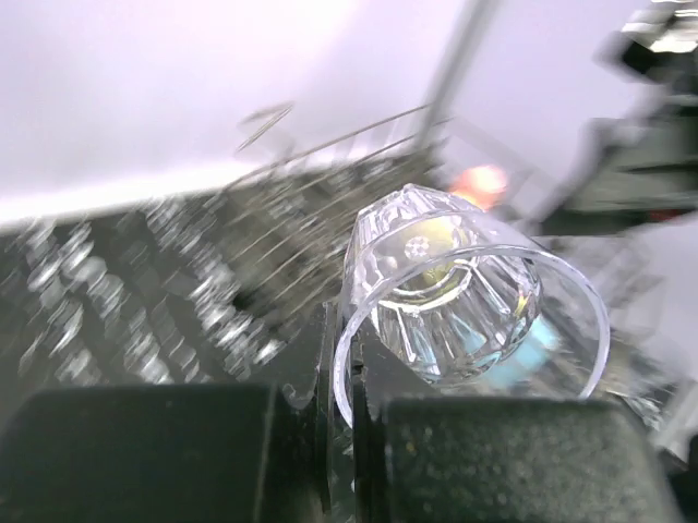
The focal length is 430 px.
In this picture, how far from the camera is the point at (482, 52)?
Approx. 0.851 m.
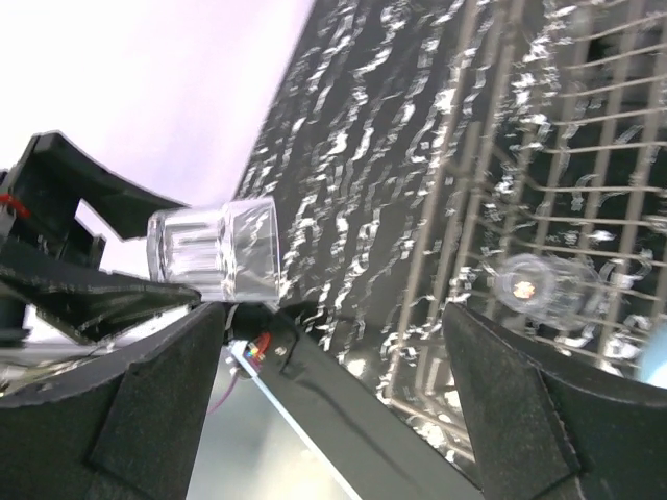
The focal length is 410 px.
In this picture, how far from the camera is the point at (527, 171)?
Approx. 0.455 m.
